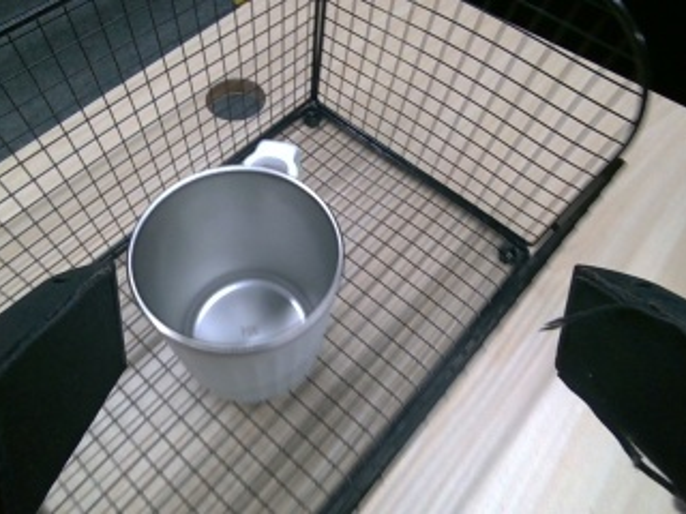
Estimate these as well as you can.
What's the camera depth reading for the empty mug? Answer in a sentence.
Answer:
The camera sees the empty mug at a depth of 28.1 cm.
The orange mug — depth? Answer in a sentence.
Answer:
I can't tell, because I don't see any orange mug.
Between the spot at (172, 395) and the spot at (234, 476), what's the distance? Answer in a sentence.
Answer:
A string stretched from the spot at (172, 395) to the spot at (234, 476) would measure 5.7 cm.
